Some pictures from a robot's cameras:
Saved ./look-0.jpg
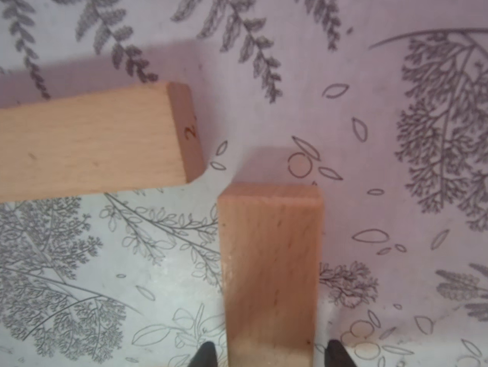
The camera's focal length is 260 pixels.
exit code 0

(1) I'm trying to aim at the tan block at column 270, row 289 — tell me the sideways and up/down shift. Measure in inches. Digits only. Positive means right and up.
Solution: [+0.0, +1.3]
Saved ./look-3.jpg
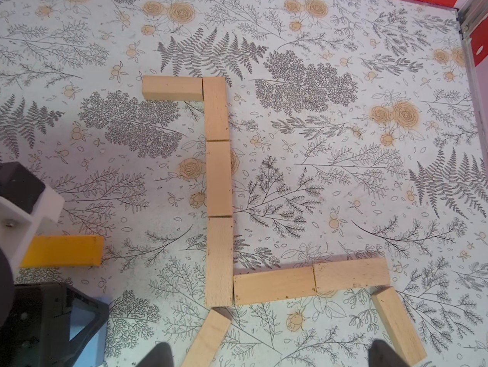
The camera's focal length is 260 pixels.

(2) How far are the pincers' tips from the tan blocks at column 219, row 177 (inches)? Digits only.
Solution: 9.4
